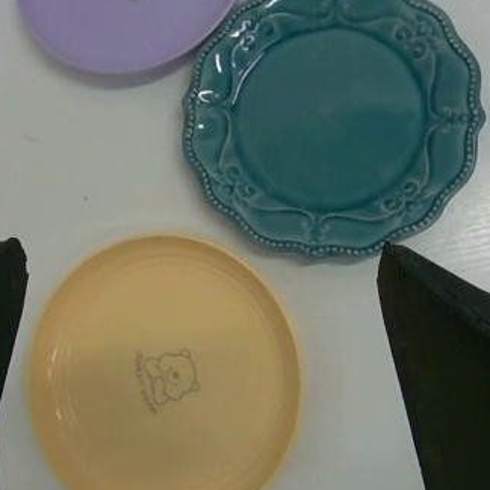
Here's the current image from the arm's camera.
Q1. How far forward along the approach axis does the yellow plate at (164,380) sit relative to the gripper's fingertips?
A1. 8.2cm

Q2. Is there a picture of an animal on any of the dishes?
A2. Yes, a bear.

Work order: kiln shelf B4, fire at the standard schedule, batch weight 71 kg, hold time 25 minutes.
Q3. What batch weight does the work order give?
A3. 71 kg

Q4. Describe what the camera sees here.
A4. Three plates rest on a white surface: a teal one with an ornate scalloped rim, a yellow one with a small bear drawing, and a purple one partly cut off at the top. Dark gripper fingers show at the left and right edges.

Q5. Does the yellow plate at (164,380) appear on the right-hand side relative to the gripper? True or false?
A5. False

